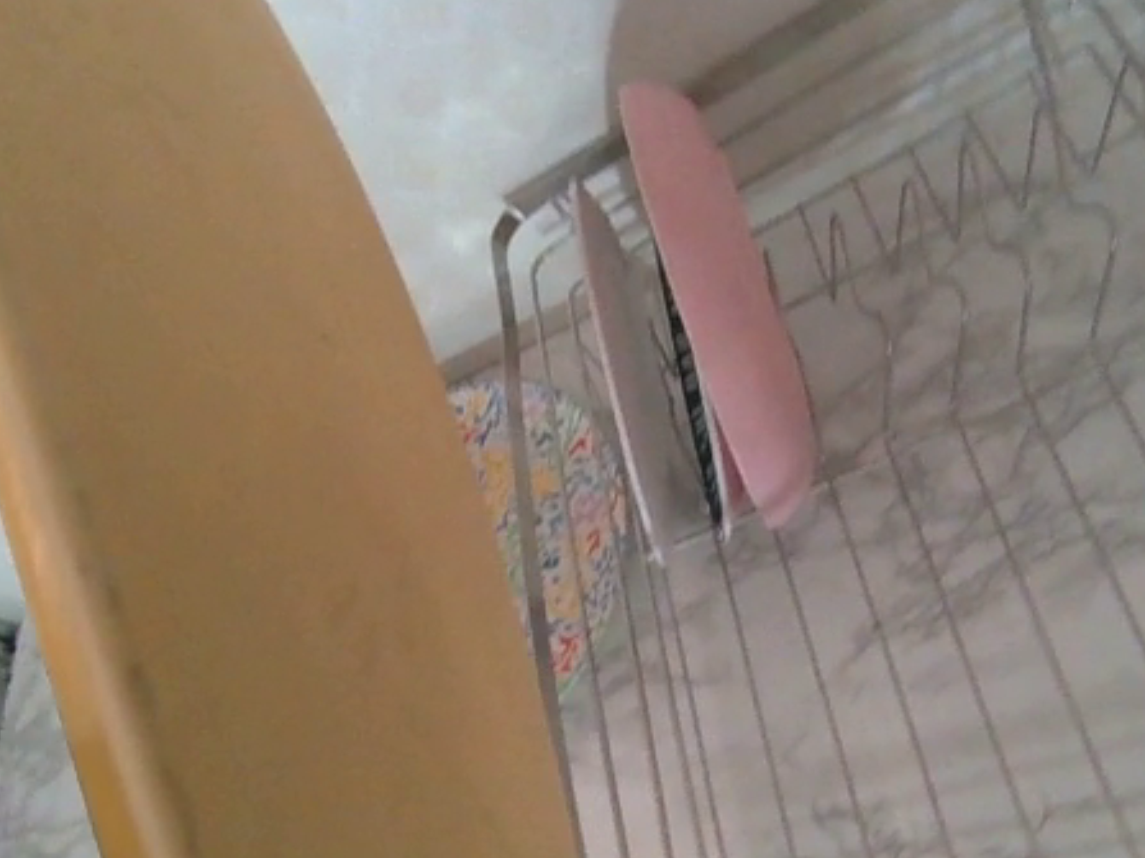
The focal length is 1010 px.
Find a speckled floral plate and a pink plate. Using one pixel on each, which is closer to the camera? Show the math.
Speckled floral plate: at (577, 534), depth: about 55.9 cm
Pink plate: at (687, 183), depth: about 35.1 cm
Comparison: 35.1 < 55.9
Closer to the camera: pink plate
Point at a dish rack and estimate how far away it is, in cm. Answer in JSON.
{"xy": [1010, 682], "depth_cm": 41.6}
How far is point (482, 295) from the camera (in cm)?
62.1
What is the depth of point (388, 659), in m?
0.068
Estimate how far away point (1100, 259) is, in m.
0.459
